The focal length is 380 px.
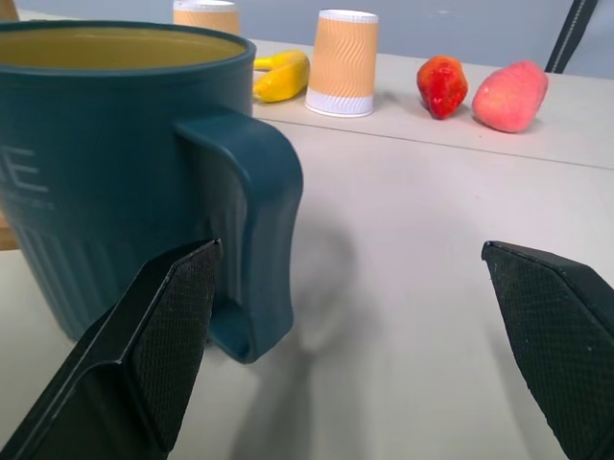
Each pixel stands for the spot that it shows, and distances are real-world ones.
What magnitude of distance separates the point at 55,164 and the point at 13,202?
0.022 metres

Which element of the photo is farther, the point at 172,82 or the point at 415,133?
the point at 415,133

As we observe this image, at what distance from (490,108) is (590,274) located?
0.335m

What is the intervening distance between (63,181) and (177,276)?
0.040 meters

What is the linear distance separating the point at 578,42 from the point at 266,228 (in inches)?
39.86

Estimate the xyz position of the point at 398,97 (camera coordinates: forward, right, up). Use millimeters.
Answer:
(444, 114, 156)

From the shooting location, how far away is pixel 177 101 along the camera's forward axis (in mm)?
83

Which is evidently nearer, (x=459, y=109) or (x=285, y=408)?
(x=285, y=408)

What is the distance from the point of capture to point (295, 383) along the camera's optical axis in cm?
12.8

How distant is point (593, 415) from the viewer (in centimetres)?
6.2

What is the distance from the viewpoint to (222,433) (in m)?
0.113

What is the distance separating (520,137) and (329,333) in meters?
0.320

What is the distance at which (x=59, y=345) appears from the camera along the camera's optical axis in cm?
13.4

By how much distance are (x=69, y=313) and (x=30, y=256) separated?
23 millimetres

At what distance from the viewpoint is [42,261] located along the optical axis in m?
0.109

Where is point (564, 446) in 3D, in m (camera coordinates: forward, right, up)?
(0.069, 0.048, -0.040)

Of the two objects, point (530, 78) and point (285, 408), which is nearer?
point (285, 408)

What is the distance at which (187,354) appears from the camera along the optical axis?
0.249ft

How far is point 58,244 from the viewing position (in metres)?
0.101

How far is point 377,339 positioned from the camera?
0.481 feet

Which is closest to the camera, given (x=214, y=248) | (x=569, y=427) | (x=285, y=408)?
(x=569, y=427)

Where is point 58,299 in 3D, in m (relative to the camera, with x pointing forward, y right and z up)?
(0.120, -0.078, -0.022)

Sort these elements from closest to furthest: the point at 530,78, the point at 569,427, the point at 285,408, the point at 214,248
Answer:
the point at 569,427
the point at 214,248
the point at 285,408
the point at 530,78
